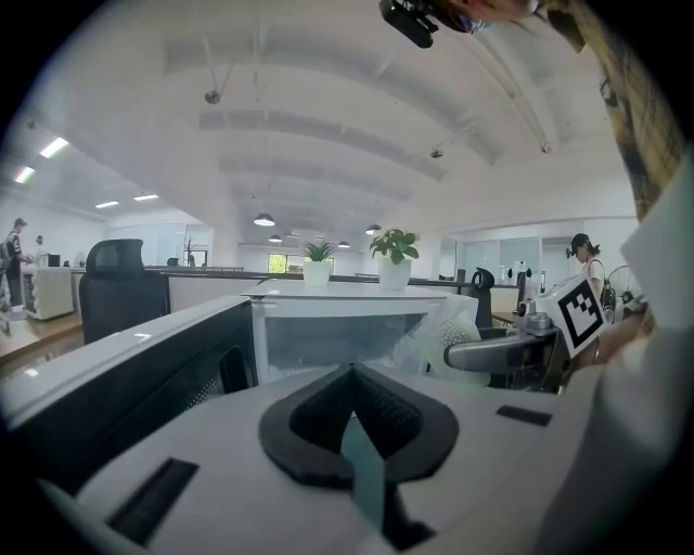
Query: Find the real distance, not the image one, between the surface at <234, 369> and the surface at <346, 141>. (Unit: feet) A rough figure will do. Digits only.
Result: 12
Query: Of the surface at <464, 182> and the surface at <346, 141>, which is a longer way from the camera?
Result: surface at <464, 182>
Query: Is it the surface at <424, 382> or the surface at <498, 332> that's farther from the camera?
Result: surface at <498, 332>
